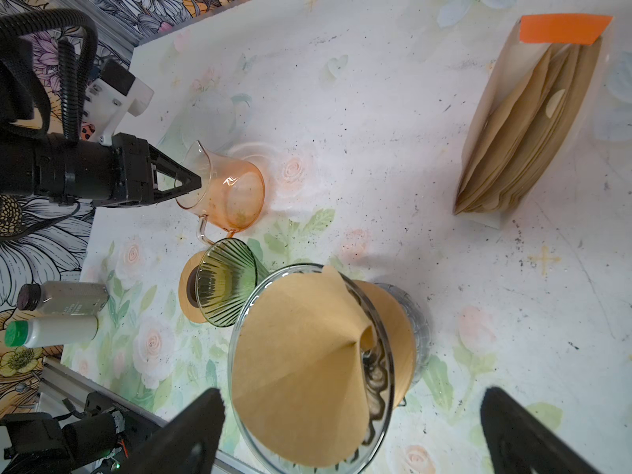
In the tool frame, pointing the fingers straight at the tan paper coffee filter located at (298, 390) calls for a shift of 1.4 inches to the left and 2.7 inches down.
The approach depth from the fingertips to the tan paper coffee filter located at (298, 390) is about 2.3 inches.
